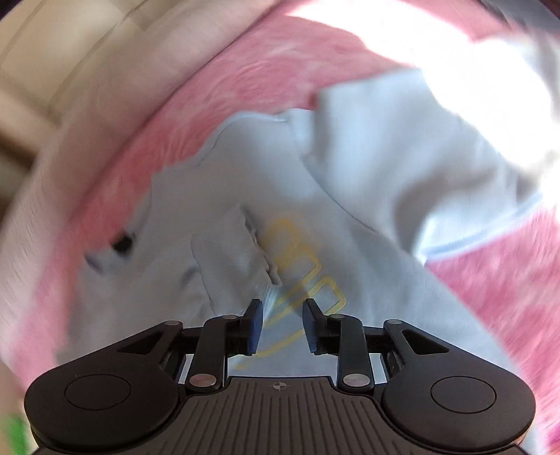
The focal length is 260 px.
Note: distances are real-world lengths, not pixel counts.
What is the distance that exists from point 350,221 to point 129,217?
274 millimetres

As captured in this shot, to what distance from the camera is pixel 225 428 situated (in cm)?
4.2

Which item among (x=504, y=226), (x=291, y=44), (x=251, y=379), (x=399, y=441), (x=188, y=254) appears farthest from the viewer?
(x=291, y=44)

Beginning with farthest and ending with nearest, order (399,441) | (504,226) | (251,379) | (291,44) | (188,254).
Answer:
(291,44) → (188,254) → (504,226) → (251,379) → (399,441)

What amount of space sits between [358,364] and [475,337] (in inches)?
4.25

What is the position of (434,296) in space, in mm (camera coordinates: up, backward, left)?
(-31, -131, -90)

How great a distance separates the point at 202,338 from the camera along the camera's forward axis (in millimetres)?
78

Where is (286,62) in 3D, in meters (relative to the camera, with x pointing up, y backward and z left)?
(0.220, -0.263, -0.008)

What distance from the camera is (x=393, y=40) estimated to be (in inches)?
8.17

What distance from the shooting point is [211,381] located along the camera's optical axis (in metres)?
0.06

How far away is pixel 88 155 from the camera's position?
1.132 feet

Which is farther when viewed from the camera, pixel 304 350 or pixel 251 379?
pixel 304 350

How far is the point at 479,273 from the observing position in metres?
0.12

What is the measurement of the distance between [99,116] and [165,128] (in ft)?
0.44

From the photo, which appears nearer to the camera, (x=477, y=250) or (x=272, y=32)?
(x=477, y=250)

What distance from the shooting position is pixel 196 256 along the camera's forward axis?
18.1 cm

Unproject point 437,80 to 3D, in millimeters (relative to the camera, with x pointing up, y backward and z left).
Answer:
(148, -172, -143)

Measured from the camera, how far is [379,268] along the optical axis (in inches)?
5.48

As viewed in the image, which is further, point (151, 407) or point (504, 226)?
point (504, 226)

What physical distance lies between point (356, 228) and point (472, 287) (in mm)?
84

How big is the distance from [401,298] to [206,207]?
0.17 metres

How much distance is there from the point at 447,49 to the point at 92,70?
0.51 m

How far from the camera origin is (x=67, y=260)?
37.0cm
